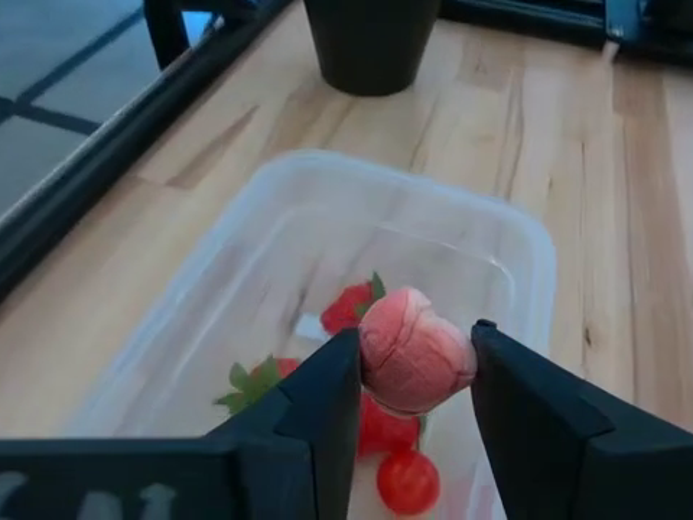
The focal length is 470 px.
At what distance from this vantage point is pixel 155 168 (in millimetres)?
318

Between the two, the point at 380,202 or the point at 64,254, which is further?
the point at 64,254

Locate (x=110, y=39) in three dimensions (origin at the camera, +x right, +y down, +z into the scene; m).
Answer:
(-1.055, -0.987, 2.144)

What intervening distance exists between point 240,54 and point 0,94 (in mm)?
1975

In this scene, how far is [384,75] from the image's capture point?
35.8 centimetres

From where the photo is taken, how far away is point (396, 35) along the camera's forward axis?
1.095 ft

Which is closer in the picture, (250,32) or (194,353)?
(194,353)

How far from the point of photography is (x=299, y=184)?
19.9 centimetres

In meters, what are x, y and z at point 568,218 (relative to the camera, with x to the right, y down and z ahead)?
(0.143, -0.026, 0.293)

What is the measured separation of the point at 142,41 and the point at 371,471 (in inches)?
94.47

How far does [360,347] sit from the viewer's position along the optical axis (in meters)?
0.099

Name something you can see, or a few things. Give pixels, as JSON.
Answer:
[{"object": "tupperware", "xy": [510, 260]}]

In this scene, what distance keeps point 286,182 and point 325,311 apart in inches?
2.76

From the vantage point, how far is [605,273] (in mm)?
266

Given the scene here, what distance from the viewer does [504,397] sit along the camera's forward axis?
0.081m

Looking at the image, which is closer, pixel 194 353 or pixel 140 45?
pixel 194 353

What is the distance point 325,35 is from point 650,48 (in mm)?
288

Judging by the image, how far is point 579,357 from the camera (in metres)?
0.233
